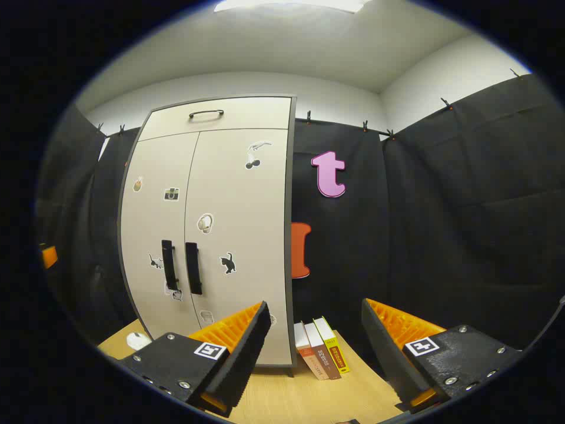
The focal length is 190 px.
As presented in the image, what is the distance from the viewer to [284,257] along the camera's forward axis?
476mm

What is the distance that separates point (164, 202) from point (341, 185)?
1.139 m

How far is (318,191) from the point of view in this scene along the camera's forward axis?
123.8 cm

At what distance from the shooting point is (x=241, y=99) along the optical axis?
539mm

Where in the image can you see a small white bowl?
(139,340)

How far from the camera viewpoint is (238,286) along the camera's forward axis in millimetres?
464

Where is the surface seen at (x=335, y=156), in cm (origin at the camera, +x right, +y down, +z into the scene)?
(39.4, -48.0, 134.2)

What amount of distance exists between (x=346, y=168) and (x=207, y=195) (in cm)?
112.1

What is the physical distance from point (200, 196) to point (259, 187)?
167 mm

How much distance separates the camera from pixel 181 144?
19.82 inches

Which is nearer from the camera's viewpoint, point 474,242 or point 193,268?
point 193,268

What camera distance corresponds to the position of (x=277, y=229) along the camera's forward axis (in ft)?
1.581

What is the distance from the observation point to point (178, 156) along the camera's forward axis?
0.497 meters

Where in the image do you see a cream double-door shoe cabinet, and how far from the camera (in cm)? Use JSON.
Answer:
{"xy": [212, 235], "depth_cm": 47.4}

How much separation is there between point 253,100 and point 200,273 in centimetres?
62.8

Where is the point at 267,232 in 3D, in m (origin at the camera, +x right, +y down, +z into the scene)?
(-0.039, 0.059, 0.481)

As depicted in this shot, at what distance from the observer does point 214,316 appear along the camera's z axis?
452 millimetres

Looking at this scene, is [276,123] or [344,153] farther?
[344,153]
